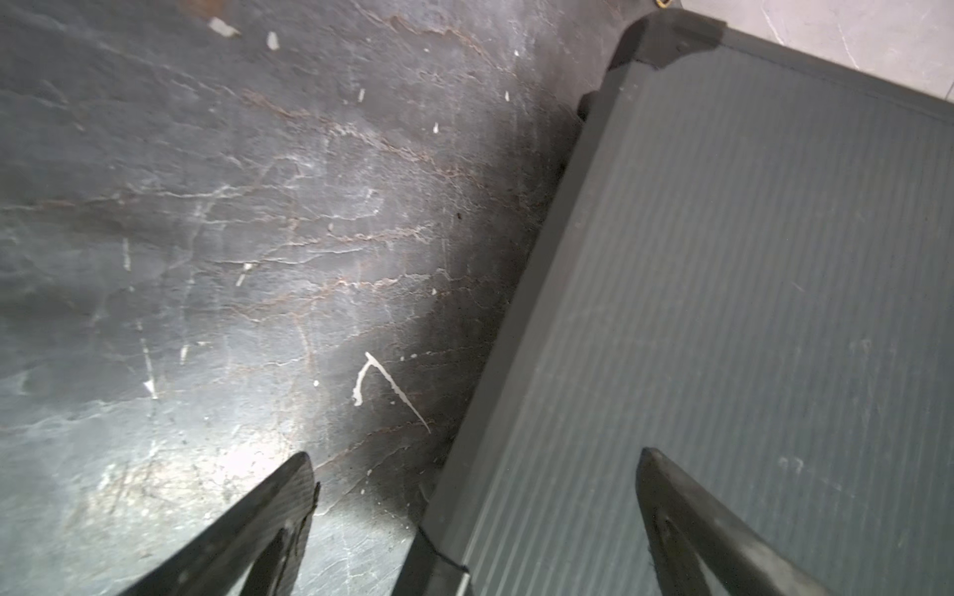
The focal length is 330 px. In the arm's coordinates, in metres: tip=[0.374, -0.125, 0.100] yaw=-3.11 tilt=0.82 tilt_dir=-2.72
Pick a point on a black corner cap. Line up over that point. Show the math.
Black corner cap: pixel (671, 34)
Where the gripper would land: (344, 376)
Offset right in the picture ~ 0.141 m
Offset up in the picture ~ 0.153 m
Picture right, in the arm's axes = (cos(yaw), sin(yaw)) = (cos(-3.11), sin(-3.11)) = (-1.000, -0.032)
Picture up, in the arm's axes = (-sin(yaw), cos(yaw)) = (0.032, -1.000)
Move = offset right * picture right + offset up * picture up = 0.141 * (-1.000, -0.032) + 0.153 * (0.032, -1.000) = (-0.136, -0.158) m
Goal = tip + move = (0.374, -0.125) + (-0.136, -0.158) = (0.238, -0.283) m
Distance to move = sqrt((-0.136)**2 + (-0.158)**2) = 0.208 m
Lined up to begin with (within 0.02 m)? 0.208 >= 0.02, so no
